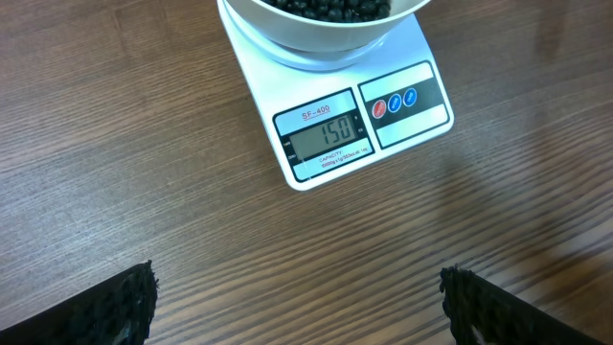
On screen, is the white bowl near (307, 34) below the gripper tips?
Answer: No.
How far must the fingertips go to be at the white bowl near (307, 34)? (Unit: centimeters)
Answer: 13.6 cm.
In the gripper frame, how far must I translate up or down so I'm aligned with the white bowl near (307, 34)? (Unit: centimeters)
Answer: Up 6.5 cm.
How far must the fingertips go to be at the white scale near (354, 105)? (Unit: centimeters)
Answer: 17.7 cm.
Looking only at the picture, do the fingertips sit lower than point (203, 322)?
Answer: No.
